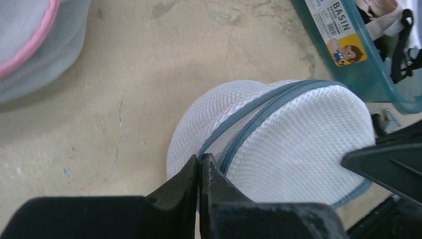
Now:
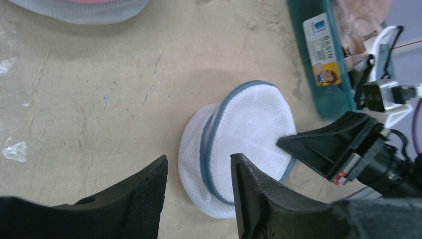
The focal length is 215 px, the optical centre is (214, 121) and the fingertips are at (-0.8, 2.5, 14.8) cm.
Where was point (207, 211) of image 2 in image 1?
out of view
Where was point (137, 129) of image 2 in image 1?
[115, 193]
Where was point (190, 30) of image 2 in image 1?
[154, 52]
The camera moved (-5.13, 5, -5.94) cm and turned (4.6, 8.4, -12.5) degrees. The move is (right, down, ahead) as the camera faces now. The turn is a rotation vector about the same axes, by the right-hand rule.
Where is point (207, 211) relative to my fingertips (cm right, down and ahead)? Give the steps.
In image 1: out of view, so can't triangulate
Depth by eye ≈ 25.8 cm
Right of the camera = (x - centre x) · depth / focal length = (207 - 214) · 25.8 / 215 = -0.8 cm
Down from the camera = (y - centre y) · depth / focal length = (211 - 121) · 25.8 / 215 = 10.8 cm
Offset = (right, down, depth) - fingertips = (-0.8, 10.8, 25.8) - (-0.8, 2.5, 14.8) = (0.0, 8.3, 11.0) cm
Between the fingers? no
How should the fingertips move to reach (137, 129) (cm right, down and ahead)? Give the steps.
In image 1: (115, 193)
Lens distortion: small
Corrected for the turn = (115, 193) rotated by (-4.6, -8.4, 12.5) degrees = (53, 190)
Disparity in x = 53 - 137 = -84 px
Pixels from centre = 53 - 214 = -161 px
Depth = (focal length · move right - pixels from centre · move ahead) / disparity = (215 · (-5.13) - (-161) · (-5.94)) / (-84) = (-1102.95 - 956.34) / (-84) = -2059.29 / (-84) = 24.5 cm
Right of the camera = (x - centre x) · depth / focal length = (137 - 214) · 24.5 / 215 = -8.8 cm
Down from the camera = (y - centre y) · depth / focal length = (129 - 121) · 24.5 / 215 = 0.9 cm
Offset = (right, down, depth) - fingertips = (-8.8, 0.9, 24.5) - (-0.8, 2.5, 14.8) = (-8.0, -1.6, 9.7) cm
Between the fingers? no
